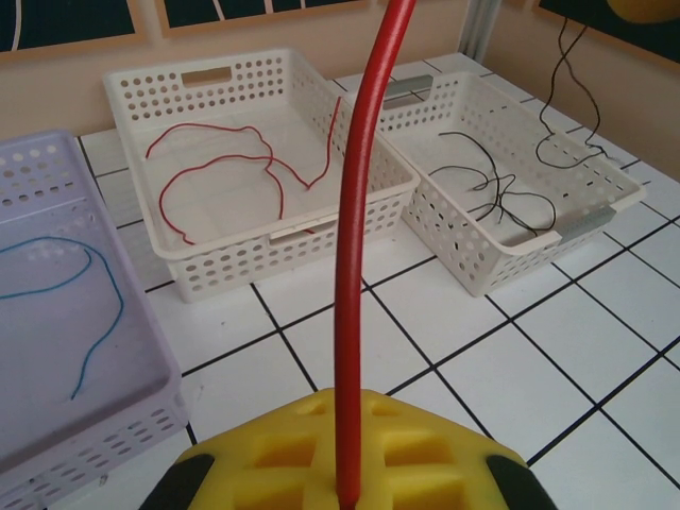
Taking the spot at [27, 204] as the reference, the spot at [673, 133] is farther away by 18.0 cm.
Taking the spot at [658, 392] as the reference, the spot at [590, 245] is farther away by 11.9 cm.
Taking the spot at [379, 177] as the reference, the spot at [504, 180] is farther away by 7.7 cm.
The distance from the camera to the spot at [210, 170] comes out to 52.3 cm.
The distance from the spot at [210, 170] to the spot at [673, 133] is 67.3 cm.
